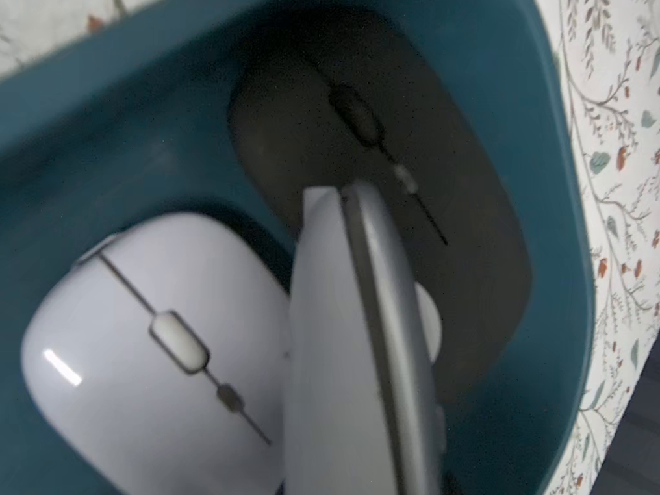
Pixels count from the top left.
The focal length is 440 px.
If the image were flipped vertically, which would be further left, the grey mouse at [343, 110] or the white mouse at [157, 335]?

The white mouse.

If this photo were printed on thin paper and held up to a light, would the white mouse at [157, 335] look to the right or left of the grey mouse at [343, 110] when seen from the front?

Left.

